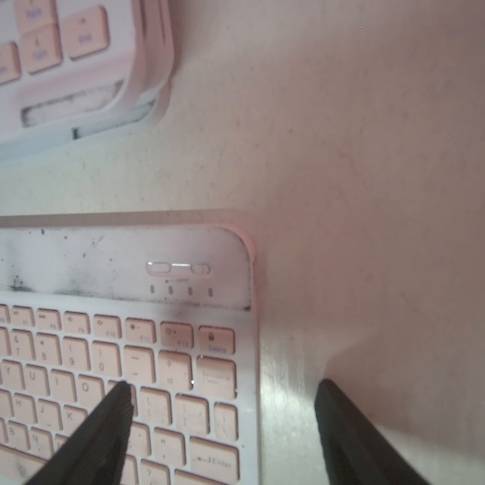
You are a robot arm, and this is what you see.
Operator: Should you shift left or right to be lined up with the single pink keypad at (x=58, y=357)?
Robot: Left.
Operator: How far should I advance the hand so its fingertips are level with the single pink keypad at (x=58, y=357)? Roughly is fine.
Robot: About 3 centimeters.
